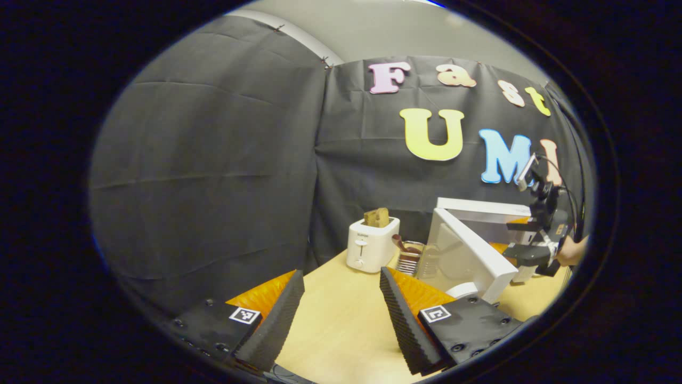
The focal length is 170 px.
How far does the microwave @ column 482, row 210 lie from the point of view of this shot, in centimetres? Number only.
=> 34.6
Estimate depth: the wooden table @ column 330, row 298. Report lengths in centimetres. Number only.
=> 36.7
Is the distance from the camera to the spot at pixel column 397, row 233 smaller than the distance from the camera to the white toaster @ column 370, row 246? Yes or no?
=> No.
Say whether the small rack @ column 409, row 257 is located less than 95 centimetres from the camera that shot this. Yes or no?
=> Yes.
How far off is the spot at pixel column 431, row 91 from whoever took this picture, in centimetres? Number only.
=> 72.1
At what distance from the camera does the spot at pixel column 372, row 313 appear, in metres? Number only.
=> 0.308
